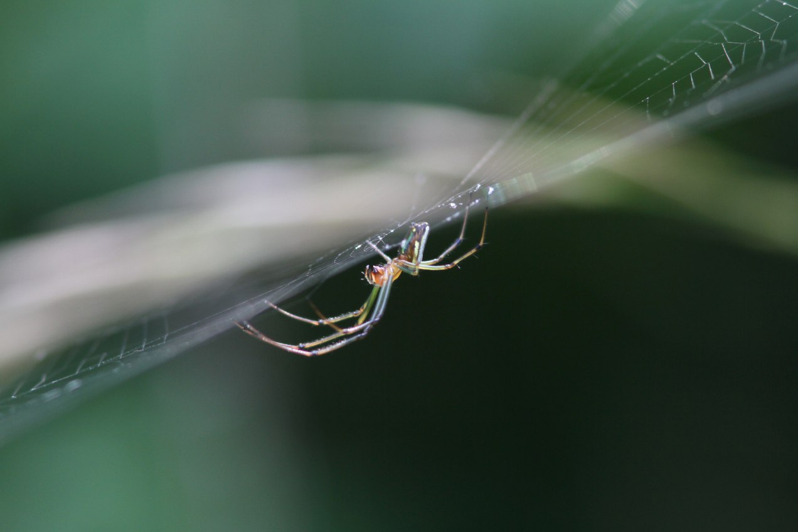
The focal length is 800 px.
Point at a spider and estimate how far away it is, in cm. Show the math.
Pixel: (379, 291)
Edge pixels: (281, 349), (487, 214)
Span in pixels = √((487 - 281)² + (349 - 214)²) = 246 px
Real span ≈ 2.0 cm
Depth = focal length × real span / span in pixels = 800 × 2.0 / 246 = 6.5 cm
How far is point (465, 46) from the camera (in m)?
0.085
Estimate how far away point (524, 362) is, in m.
0.061
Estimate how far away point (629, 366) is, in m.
0.058
